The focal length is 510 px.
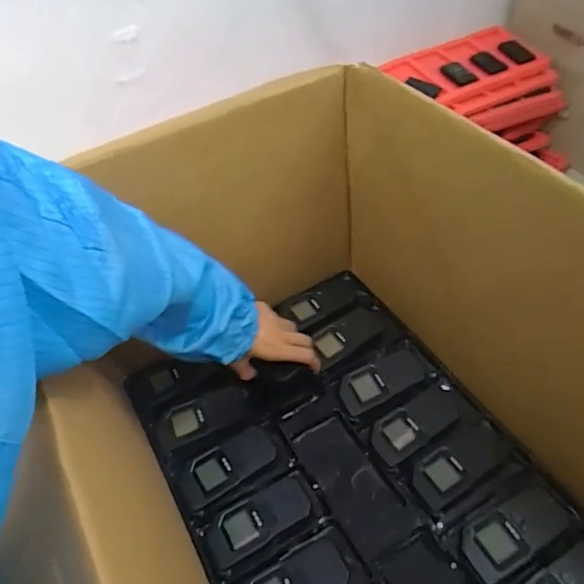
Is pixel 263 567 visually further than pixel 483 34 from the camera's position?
No

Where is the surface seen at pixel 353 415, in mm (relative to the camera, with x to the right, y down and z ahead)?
(76, 151, 623)

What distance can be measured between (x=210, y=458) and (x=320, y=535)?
0.488ft

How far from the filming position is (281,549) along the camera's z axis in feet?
1.73

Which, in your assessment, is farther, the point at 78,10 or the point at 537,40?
the point at 537,40

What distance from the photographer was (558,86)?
1.23m

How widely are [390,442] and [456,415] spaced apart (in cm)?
8.8

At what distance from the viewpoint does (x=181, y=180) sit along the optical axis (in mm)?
645

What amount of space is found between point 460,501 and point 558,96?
1091mm

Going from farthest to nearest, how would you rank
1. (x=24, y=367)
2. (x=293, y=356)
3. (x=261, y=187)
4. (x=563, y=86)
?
(x=563, y=86), (x=261, y=187), (x=293, y=356), (x=24, y=367)

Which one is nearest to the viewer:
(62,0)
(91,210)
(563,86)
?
(91,210)

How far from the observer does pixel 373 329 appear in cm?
69.5

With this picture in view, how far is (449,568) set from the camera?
0.51 meters

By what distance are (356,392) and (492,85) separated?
928 millimetres

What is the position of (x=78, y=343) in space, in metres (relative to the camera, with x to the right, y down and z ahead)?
(-0.118, 0.028, 0.280)

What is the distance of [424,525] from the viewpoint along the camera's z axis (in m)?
0.54

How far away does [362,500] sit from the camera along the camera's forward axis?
567 mm

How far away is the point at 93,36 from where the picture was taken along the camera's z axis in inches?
35.39

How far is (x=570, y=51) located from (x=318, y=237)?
97.7 cm

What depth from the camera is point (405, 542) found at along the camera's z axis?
1.758ft

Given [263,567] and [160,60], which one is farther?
[160,60]

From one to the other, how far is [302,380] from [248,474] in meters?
0.13

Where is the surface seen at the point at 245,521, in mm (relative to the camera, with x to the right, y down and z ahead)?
(-50, 247, 547)
